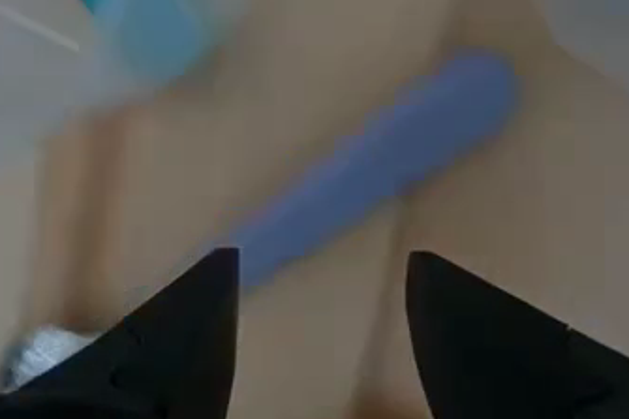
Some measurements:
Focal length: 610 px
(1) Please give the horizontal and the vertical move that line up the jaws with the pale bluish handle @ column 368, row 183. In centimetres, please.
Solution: Right: 1.0 cm and up: 0.7 cm
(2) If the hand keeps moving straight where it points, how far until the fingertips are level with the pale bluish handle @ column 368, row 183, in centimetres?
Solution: 3.4 cm
